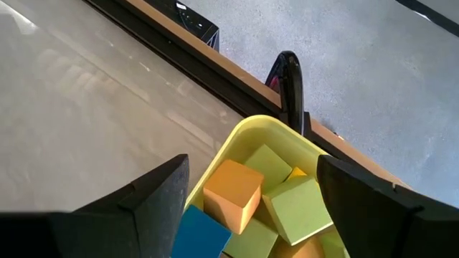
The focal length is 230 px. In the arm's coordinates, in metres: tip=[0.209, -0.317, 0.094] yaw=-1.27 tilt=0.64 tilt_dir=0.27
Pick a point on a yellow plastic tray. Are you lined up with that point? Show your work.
Yellow plastic tray: pixel (260, 130)
Going straight down, the gripper lands at: (243, 176)
Gap right in the image ≈ 0.013 m
Gap up in the image ≈ 0.031 m
Image right, in the arm's axes = (cos(yaw), sin(yaw)) = (cos(-1.27), sin(-1.27)) = (0.296, -0.955)
Image up, in the arm's axes = (-sin(yaw), cos(yaw)) = (0.955, 0.296)
Move = gap right * image right + gap up * image up = 0.013 * (0.296, -0.955) + 0.031 * (0.955, 0.296) = (0.033, -0.003) m
New position = tip + move = (0.209, -0.317) + (0.033, -0.003) = (0.242, -0.320) m
Distance to move = sqrt(0.033^2 + (-0.003)^2) = 0.033 m
Lined up (within 0.02 m)? 0.033 >= 0.02, so no
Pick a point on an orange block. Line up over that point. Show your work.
Orange block: pixel (233, 183)
Going straight down, the gripper lands at: (243, 176)
Gap right in the image ≈ -0.007 m
Gap up in the image ≈ -0.004 m
Image right, in the arm's axes = (cos(yaw), sin(yaw)) = (cos(-1.27), sin(-1.27)) = (0.296, -0.955)
Image up, in the arm's axes = (-sin(yaw), cos(yaw)) = (0.955, 0.296)
Move = gap right * image right + gap up * image up = -0.007 * (0.296, -0.955) + (-0.004) * (0.955, 0.296) = (-0.006, 0.006) m
New position = tip + move = (0.209, -0.317) + (-0.006, 0.006) = (0.203, -0.311) m
Distance to move = sqrt((-0.006)^2 + 0.006^2) = 0.008 m
Already lined up (within 0.02 m)? 0.008 < 0.02, so yes
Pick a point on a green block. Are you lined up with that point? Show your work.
Green block: pixel (251, 244)
Going straight down, the gripper lands at: (243, 176)
Gap right in the image ≈ 0.007 m
Gap up in the image ≈ -0.043 m
Image right, in the arm's axes = (cos(yaw), sin(yaw)) = (cos(-1.27), sin(-1.27)) = (0.296, -0.955)
Image up, in the arm's axes = (-sin(yaw), cos(yaw)) = (0.955, 0.296)
Move = gap right * image right + gap up * image up = 0.007 * (0.296, -0.955) + (-0.043) * (0.955, 0.296) = (-0.039, -0.019) m
New position = tip + move = (0.209, -0.317) + (-0.039, -0.019) = (0.170, -0.336) m
Distance to move = sqrt((-0.039)^2 + (-0.019)^2) = 0.043 m
Lined up (within 0.02 m)? 0.043 >= 0.02, so no
